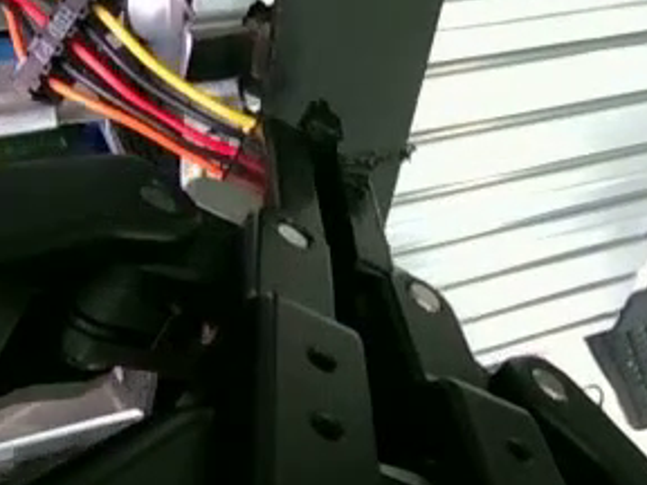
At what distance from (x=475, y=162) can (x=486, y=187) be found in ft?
0.075

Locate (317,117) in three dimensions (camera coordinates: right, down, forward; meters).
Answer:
(-0.001, -0.023, 0.163)

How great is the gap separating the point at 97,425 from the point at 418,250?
0.325 m

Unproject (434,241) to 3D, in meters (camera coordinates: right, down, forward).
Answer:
(0.062, -0.001, 0.518)

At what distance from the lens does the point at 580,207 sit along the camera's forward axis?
0.562m

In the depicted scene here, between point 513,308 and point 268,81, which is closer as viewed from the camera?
point 268,81

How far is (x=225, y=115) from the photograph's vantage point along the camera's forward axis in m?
0.165

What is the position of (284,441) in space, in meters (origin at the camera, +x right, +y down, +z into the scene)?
(-0.004, 0.018, 0.079)

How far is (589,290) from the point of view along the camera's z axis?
24.91 inches

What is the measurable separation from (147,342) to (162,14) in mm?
106

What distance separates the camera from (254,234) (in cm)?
11.7

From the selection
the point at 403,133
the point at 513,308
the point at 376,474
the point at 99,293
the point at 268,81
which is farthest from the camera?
the point at 513,308

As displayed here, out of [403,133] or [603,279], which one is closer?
[403,133]

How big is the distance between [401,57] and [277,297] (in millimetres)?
86

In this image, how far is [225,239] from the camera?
0.121 metres

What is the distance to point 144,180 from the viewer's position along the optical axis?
0.375 ft

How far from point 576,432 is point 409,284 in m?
0.030

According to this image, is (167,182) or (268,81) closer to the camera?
(167,182)

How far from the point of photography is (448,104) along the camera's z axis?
0.450 meters

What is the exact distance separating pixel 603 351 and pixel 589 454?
2.847ft

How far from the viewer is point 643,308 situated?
0.684 m

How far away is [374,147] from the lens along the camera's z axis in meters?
0.187

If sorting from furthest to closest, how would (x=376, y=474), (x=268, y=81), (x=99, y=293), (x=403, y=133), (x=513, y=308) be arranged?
(x=513, y=308), (x=403, y=133), (x=268, y=81), (x=99, y=293), (x=376, y=474)
